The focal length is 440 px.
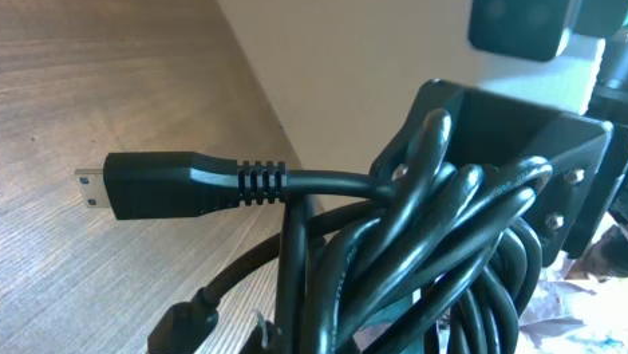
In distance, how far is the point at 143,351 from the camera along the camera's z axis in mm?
359

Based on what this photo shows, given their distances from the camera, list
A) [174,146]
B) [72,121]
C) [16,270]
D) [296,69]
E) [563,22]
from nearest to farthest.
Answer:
[563,22], [16,270], [72,121], [174,146], [296,69]

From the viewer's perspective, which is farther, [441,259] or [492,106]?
[492,106]

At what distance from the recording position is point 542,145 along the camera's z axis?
163 mm

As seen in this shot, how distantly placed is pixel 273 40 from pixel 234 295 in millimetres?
512

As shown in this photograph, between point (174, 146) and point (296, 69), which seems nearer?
point (174, 146)

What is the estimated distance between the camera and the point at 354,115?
85.9 cm

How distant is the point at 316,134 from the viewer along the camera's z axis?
34.94 inches

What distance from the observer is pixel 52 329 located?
0.965ft

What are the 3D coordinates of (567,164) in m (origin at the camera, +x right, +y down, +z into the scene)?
(0.092, -0.005, 0.160)

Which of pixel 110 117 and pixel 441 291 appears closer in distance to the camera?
pixel 441 291

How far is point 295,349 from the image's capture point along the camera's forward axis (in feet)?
0.260

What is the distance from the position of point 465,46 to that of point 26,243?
28.68 inches

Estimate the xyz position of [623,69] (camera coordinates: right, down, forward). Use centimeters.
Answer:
(16.7, -5.8, 24.0)

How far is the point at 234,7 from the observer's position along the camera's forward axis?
32.35 inches

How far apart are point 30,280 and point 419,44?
70.2 cm

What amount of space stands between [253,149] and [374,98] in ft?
0.874

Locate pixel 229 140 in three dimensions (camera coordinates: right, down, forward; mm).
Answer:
(-128, -55, 655)

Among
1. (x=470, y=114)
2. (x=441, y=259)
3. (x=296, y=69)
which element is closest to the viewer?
(x=441, y=259)

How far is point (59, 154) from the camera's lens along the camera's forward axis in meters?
0.358

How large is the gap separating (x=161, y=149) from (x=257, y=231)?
0.198m

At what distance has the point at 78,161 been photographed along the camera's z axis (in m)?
0.373

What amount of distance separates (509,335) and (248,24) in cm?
79.1
